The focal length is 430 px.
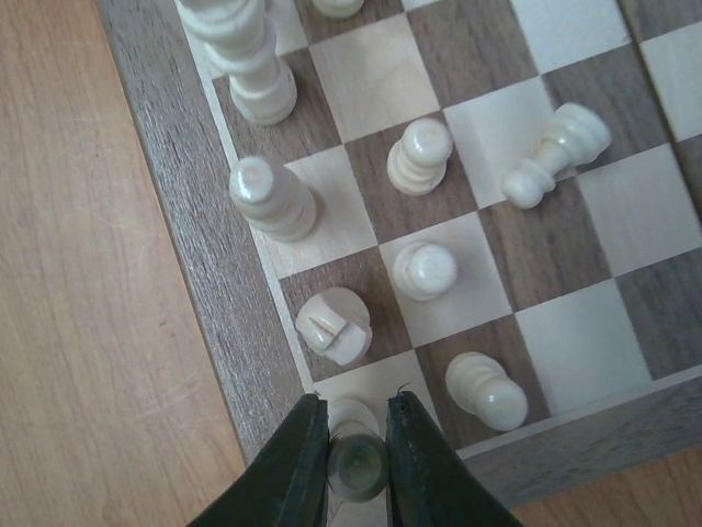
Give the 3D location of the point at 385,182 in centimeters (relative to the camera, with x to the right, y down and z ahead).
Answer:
(1.0, -2.3, 12.1)

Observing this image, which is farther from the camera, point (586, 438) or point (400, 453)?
point (586, 438)

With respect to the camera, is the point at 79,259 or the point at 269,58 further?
the point at 79,259

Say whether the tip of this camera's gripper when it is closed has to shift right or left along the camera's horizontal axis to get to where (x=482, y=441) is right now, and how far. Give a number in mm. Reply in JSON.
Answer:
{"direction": "right", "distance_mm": 35}

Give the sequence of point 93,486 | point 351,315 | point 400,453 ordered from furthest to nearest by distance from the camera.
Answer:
point 93,486, point 351,315, point 400,453

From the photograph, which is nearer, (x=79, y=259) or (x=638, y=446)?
(x=638, y=446)

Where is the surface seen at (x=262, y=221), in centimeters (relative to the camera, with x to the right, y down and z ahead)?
(-1.9, -0.9, 9.0)

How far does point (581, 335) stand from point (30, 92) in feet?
0.64

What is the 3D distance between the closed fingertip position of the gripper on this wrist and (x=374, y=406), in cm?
2.5

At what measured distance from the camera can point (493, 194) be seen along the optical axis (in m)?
0.12

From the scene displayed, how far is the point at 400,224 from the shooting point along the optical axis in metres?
0.12

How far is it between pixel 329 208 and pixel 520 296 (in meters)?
0.06

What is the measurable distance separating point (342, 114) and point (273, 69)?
2.5cm

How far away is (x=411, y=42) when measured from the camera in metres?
0.12

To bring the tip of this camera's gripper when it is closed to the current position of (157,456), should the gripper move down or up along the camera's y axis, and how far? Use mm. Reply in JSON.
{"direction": "down", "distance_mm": 32}

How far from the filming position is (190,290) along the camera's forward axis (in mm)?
122

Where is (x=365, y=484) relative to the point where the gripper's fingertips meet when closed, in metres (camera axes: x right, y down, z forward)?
(0.002, 0.008, -0.015)

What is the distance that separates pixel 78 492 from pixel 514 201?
168 mm

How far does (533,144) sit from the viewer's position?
0.397ft

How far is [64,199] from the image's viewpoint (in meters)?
0.15

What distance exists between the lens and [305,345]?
12.0 centimetres

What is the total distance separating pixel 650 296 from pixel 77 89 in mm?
195

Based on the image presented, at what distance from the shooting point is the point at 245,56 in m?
0.09

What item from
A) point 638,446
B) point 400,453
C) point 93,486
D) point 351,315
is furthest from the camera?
point 93,486

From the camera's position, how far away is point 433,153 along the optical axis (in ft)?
0.31

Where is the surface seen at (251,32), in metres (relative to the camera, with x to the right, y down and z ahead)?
(-0.019, -0.045, 0.083)
